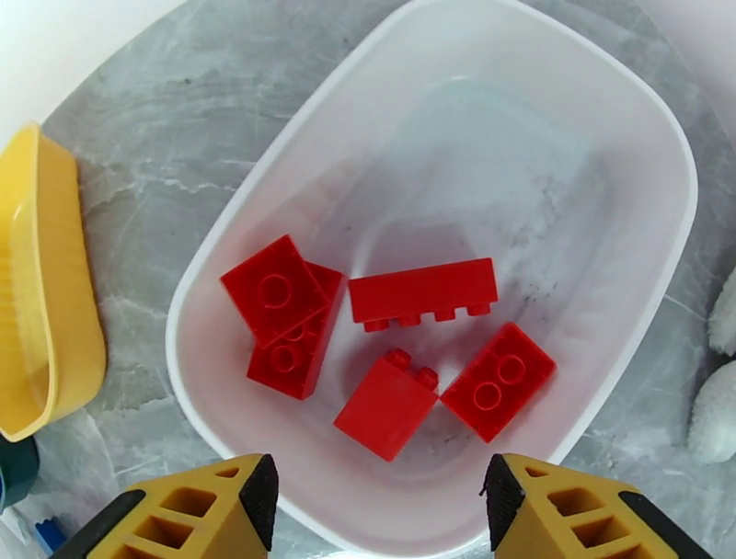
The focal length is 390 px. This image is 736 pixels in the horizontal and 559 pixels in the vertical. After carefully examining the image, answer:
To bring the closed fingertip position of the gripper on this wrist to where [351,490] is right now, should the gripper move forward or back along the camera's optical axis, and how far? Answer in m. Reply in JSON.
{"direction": "forward", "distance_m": 0.070}

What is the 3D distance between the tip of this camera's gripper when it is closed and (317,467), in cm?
8.8

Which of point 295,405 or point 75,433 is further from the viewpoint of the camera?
point 75,433

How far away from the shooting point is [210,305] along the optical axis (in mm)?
160

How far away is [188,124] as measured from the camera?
23.0cm

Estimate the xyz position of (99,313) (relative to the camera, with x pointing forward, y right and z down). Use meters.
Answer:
(0.227, -0.203, 0.023)

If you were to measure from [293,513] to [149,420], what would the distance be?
0.477ft

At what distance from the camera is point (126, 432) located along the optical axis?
0.216 metres

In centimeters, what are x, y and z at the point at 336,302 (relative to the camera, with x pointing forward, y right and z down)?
(18.7, -2.0, 1.0)

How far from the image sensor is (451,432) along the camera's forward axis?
18.8 centimetres

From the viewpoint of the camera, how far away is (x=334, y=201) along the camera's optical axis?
0.201 meters

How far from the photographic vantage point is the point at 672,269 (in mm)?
120

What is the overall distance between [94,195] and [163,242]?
9.8 cm

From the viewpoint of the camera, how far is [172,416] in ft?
0.694

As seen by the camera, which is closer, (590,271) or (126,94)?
(590,271)

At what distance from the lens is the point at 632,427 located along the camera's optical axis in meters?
0.174

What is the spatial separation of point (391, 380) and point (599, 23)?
286 mm

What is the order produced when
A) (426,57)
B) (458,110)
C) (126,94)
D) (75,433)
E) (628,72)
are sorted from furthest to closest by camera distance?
(126,94) → (75,433) → (458,110) → (426,57) → (628,72)

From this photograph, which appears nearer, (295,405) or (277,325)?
(277,325)

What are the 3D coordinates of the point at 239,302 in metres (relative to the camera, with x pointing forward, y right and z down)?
(0.140, -0.052, 0.008)

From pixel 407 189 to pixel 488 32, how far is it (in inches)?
3.83

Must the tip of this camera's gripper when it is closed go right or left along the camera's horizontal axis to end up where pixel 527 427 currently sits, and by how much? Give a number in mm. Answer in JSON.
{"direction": "right", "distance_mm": 64}

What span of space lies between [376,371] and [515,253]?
9.3cm

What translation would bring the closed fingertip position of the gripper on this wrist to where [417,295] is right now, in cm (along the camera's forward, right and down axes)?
(7.5, 1.5, -4.3)

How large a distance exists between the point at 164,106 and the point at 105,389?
0.707 ft

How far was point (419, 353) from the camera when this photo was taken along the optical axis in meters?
0.194

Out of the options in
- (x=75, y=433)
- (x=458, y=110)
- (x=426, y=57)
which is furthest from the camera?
(x=75, y=433)
